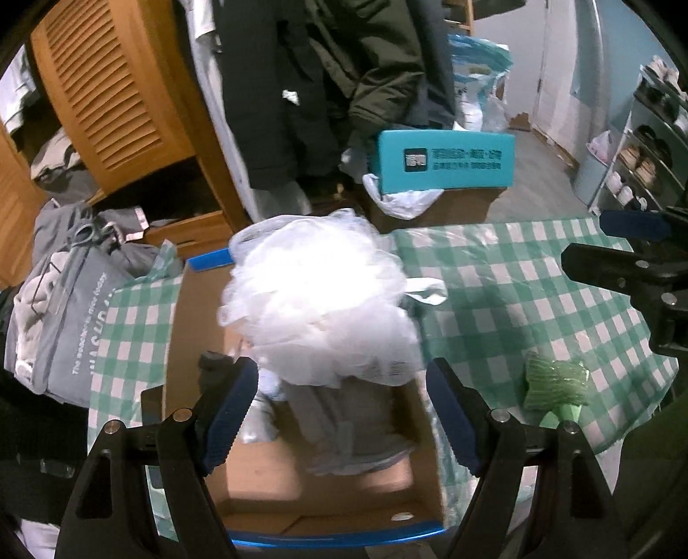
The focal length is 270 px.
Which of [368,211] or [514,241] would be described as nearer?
[514,241]

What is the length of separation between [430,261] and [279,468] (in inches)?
13.04

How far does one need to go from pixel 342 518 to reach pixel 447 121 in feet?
2.24

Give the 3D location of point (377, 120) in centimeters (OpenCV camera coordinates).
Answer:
(6.4, -30.1, 44.3)

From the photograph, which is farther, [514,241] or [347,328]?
[514,241]

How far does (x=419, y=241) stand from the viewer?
381mm

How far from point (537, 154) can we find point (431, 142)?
1.33m

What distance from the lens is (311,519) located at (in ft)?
0.65

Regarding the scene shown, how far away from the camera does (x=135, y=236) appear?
72.4cm

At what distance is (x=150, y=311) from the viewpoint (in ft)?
1.26

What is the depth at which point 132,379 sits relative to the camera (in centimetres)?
32.0

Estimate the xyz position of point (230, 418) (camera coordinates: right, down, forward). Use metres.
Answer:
(-0.039, 0.047, 0.078)

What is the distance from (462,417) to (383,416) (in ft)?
0.47

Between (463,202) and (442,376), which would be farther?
(463,202)

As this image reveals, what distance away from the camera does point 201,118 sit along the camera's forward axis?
22.00 inches

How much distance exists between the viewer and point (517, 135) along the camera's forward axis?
133.4cm

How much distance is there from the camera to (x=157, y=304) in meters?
0.39

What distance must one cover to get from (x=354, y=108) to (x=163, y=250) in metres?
0.56

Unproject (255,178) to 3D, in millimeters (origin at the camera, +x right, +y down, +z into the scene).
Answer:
(-194, -224, 543)

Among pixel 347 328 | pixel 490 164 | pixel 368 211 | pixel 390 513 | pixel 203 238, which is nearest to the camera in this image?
pixel 347 328

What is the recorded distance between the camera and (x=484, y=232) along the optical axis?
38.5 cm

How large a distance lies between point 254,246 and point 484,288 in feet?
1.01

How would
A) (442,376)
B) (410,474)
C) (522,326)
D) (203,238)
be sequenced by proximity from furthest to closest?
(203,238), (522,326), (410,474), (442,376)
